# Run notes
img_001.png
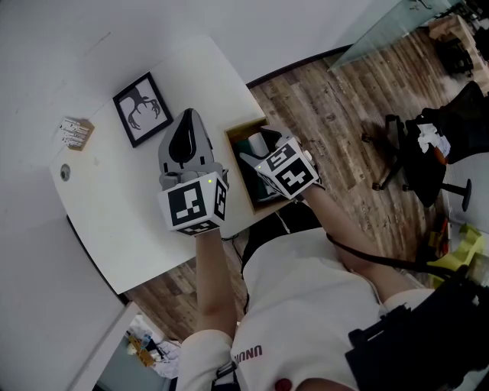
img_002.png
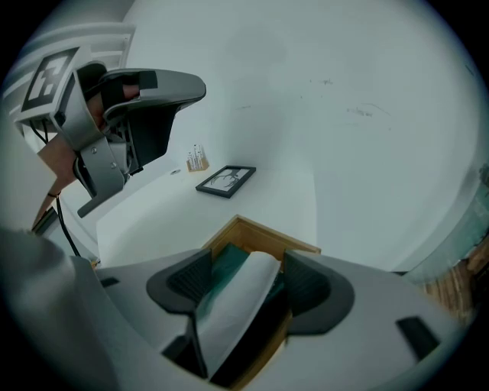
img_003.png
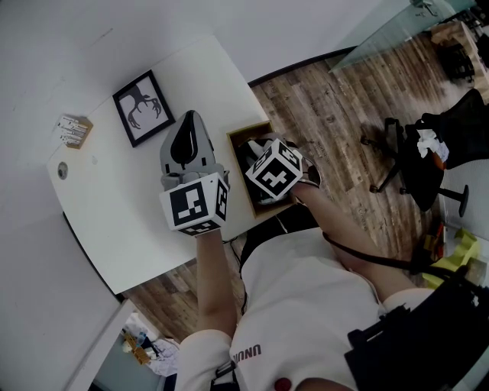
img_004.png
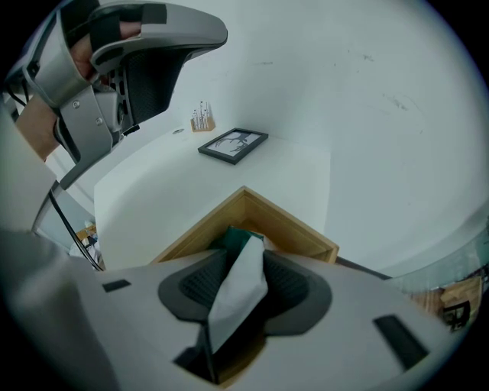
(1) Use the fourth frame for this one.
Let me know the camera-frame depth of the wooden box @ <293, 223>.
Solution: I'd estimate 10.7cm.
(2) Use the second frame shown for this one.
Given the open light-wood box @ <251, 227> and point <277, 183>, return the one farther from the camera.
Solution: It's point <277, 183>.
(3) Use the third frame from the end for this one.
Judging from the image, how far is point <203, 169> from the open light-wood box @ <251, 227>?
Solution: I'd say 47.2cm.
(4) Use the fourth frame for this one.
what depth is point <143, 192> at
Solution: 25.0cm or so.
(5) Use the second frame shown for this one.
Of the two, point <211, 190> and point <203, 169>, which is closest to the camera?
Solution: Point <211, 190>, by the look of it.
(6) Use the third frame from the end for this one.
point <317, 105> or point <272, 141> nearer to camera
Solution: I'd say point <317, 105>.
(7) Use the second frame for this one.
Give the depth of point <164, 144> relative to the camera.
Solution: Point <164, 144> sits about 11.4cm away.
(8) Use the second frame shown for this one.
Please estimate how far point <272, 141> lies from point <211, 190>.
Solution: Looks like 26.6cm.
